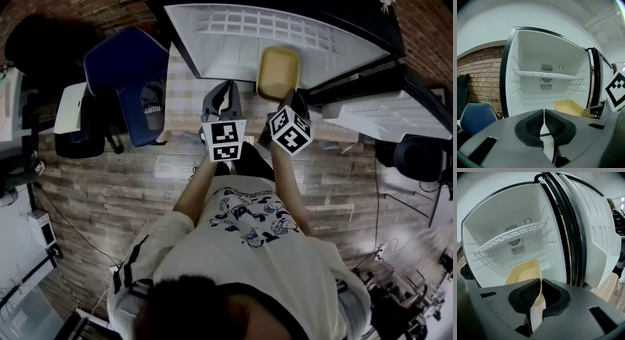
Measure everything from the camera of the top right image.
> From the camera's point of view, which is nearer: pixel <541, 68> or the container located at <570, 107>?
The container located at <570, 107>, I think.
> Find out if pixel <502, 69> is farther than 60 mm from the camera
Yes
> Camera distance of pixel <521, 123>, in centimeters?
Roughly 5.2 cm.
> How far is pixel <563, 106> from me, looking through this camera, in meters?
That's 0.240 m.
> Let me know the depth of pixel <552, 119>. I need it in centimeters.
Its depth is about 7.5 cm.
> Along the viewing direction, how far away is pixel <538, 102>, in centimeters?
Roughly 37.8 cm.
